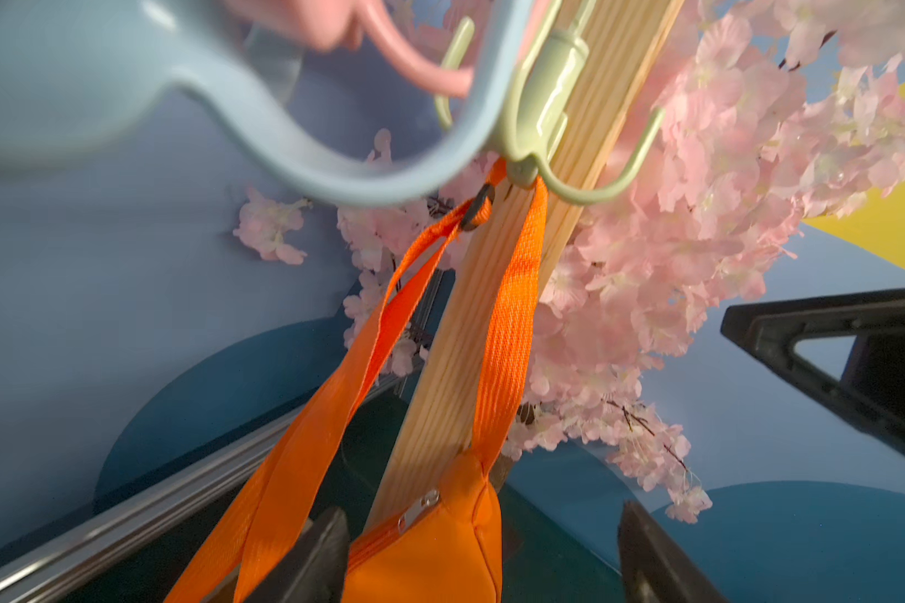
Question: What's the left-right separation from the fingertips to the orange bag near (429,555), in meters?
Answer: It comes to 0.035 meters left.

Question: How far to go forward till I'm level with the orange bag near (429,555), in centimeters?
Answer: 7.9 centimeters along the approach axis.

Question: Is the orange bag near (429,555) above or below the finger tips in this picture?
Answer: The orange bag near (429,555) appears below the finger tips in the picture.

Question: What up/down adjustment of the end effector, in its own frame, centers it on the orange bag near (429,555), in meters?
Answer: Shift 0.159 meters down.

